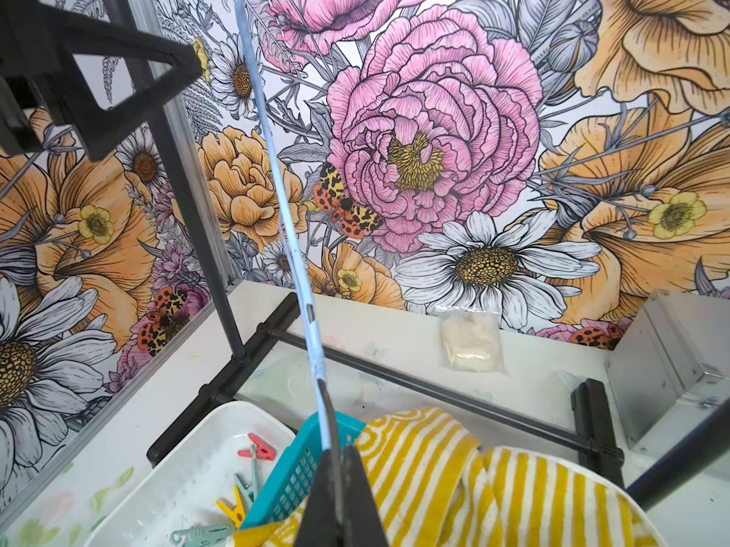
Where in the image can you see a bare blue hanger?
(287, 226)

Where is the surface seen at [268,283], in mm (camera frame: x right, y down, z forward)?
(-260, 26, 798)

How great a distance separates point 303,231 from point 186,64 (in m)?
0.517

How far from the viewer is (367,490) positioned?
0.073 metres

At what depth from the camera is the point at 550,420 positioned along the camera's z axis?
0.499 meters

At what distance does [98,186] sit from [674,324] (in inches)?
34.68

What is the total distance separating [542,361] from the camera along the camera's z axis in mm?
589

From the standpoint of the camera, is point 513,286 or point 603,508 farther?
point 513,286

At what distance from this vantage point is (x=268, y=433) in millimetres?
430

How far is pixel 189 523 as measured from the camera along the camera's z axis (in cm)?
36.7

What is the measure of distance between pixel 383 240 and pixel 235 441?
0.429 m

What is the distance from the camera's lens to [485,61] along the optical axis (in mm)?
450

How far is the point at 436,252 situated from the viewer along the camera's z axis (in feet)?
2.031

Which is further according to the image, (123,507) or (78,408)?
(78,408)

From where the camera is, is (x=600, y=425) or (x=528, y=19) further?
(x=600, y=425)

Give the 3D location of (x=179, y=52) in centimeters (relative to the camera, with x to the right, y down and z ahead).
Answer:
(-10.4, -11.5, 16.6)

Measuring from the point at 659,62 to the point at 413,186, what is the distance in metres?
0.319

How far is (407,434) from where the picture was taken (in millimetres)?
349
